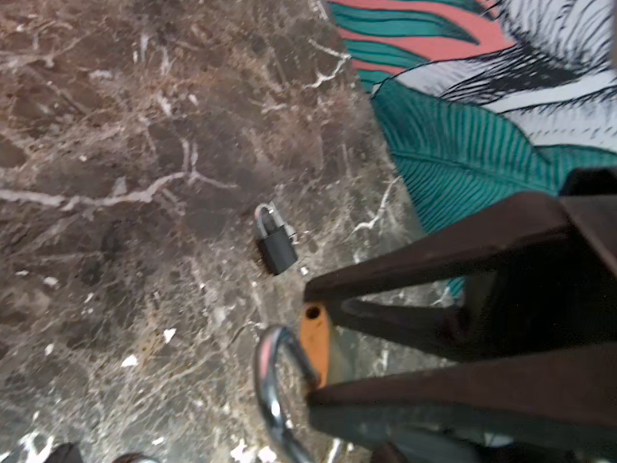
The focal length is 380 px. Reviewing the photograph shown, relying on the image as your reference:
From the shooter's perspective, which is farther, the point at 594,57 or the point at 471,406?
the point at 594,57

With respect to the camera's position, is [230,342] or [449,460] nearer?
[449,460]

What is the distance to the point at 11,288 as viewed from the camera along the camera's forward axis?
143 millimetres

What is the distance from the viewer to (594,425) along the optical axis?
91 mm

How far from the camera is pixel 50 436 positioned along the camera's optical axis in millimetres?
141

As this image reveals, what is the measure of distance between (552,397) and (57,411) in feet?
0.561

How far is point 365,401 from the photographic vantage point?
10.7 centimetres

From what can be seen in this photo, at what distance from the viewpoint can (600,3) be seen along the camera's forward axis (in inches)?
21.35

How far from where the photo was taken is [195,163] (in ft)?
0.856

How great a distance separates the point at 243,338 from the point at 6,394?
0.467 ft

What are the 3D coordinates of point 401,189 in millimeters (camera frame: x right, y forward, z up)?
(121, 584, 54)

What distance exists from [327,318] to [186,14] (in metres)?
0.272

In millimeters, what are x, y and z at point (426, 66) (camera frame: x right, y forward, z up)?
(164, 628, 227)

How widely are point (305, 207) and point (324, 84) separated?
0.183 metres

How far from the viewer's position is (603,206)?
0.133 metres

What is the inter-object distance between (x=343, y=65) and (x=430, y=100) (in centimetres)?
16.4

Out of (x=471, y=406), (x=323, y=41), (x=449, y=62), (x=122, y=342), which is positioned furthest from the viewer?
(x=449, y=62)

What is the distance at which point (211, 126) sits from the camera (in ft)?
0.937

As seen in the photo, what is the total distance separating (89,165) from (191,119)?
0.095 m

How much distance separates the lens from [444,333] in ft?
0.520

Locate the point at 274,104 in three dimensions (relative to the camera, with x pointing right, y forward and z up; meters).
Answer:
(-0.036, 0.370, 0.112)

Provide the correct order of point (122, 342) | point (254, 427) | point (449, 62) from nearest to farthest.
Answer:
point (122, 342)
point (254, 427)
point (449, 62)

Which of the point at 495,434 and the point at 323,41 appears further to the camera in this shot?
the point at 323,41
